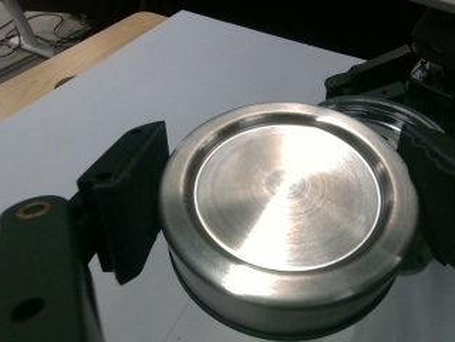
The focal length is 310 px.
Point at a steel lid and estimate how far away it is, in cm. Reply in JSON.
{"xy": [289, 203], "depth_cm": 8.9}
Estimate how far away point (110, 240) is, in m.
0.075
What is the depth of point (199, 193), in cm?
9.0
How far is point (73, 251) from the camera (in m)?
0.059
